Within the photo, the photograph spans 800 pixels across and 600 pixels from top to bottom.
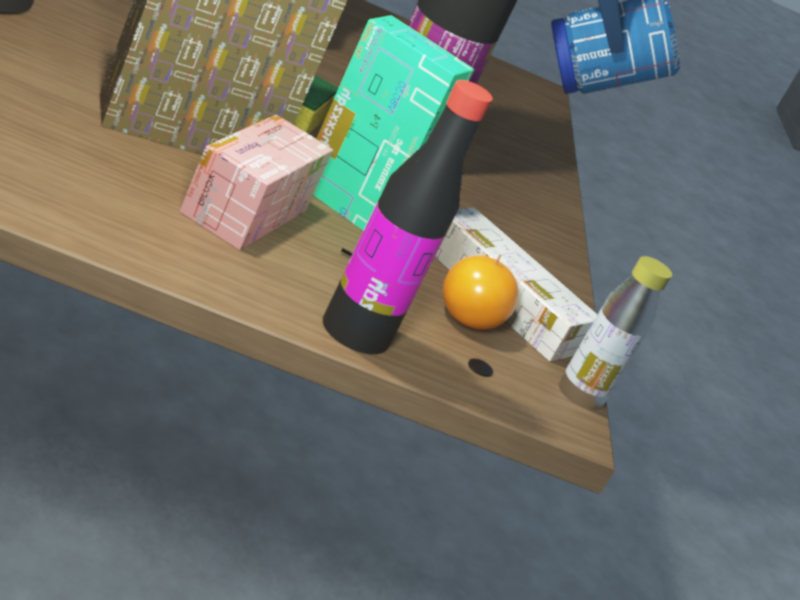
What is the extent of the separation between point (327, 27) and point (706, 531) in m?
1.430

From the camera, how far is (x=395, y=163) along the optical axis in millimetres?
1392

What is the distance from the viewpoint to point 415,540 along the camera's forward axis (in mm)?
2184

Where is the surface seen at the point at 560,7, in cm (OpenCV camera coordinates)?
(48.3, -88.0, 466.5)

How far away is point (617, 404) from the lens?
2759 mm

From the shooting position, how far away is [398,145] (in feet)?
4.545

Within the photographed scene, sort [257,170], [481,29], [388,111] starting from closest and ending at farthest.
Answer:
[257,170] < [388,111] < [481,29]

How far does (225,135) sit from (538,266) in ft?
1.016

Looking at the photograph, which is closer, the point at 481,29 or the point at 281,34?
the point at 281,34

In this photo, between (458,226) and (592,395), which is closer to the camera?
(592,395)

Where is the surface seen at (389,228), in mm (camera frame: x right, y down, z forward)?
(-8, -55, 1196)

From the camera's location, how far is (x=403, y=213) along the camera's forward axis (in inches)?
46.72

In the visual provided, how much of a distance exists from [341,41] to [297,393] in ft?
2.372

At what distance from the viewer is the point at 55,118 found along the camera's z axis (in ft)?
4.463

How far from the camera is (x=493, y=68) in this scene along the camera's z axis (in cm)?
194.4

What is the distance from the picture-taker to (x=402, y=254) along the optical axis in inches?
47.30

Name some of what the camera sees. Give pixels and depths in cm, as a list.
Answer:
- bottle [615, 335]: 128.9 cm

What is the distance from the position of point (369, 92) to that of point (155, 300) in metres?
0.305
